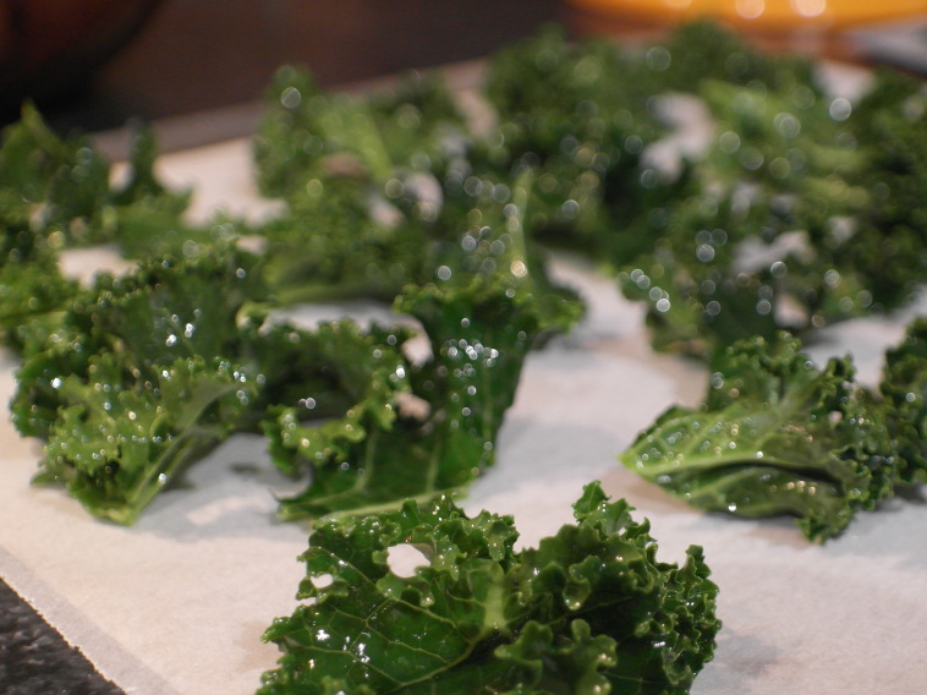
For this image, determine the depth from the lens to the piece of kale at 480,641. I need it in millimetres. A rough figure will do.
327 mm
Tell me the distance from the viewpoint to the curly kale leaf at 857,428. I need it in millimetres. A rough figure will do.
370 mm
